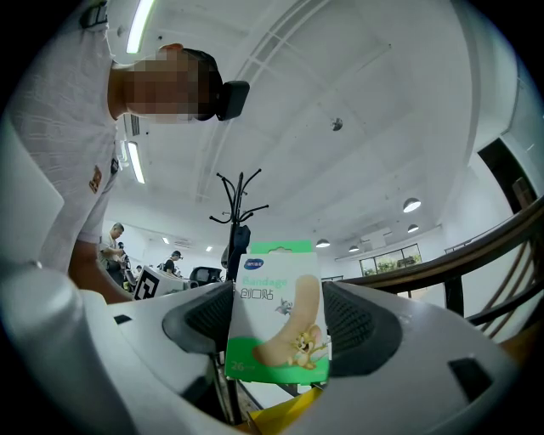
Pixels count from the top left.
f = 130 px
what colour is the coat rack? The coat rack is black.
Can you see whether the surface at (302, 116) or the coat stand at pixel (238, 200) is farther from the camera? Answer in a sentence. Out of the surface at (302, 116) and the coat stand at pixel (238, 200), the one further from the camera is the surface at (302, 116).
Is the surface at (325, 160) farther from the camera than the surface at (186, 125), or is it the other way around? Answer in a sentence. Between the surface at (325, 160) and the surface at (186, 125), the greater distance from the camera belongs to the surface at (325, 160).
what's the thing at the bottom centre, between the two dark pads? It's a box of bandages with a cartoon mouse on the front.
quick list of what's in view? bandage box, gripper, coat rack, people, ceiling lights, railing, windows
